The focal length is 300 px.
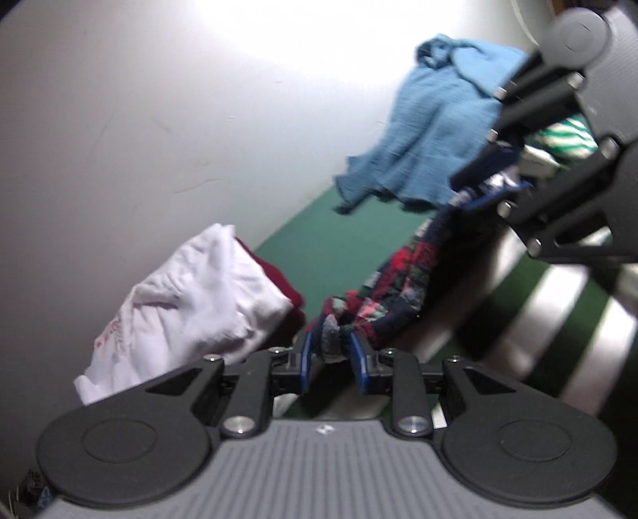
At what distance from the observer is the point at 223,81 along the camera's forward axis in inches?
12.58

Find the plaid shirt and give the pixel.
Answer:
(399,296)

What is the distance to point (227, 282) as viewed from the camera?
0.815 ft

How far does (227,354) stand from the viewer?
23.2 cm

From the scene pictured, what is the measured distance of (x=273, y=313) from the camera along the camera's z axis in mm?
237

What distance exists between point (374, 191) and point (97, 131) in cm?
37.7

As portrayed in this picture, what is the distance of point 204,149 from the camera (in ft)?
1.139

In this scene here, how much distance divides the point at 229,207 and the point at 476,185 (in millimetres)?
332

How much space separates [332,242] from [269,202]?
131mm

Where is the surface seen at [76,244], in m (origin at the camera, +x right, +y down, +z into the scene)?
(-0.344, -0.028, 0.295)

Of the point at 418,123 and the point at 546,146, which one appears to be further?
the point at 418,123

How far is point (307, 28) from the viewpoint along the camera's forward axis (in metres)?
0.334

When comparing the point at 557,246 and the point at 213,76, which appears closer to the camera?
the point at 557,246

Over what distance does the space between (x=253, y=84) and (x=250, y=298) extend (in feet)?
0.965

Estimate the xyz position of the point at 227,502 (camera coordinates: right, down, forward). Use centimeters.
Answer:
(-1.7, 4.0, 3.6)

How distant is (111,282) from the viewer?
34.1cm

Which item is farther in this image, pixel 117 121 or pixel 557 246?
pixel 117 121

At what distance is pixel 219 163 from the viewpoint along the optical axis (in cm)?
36.5
